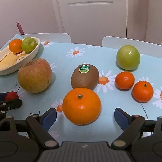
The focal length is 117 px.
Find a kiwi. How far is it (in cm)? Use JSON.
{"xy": [84, 76], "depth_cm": 20.3}
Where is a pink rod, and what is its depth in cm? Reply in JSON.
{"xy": [19, 27], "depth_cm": 52.9}
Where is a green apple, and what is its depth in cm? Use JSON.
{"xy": [128, 57], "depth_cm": 22.2}
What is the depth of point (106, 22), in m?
1.07
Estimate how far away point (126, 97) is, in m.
0.20
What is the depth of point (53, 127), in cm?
17.6
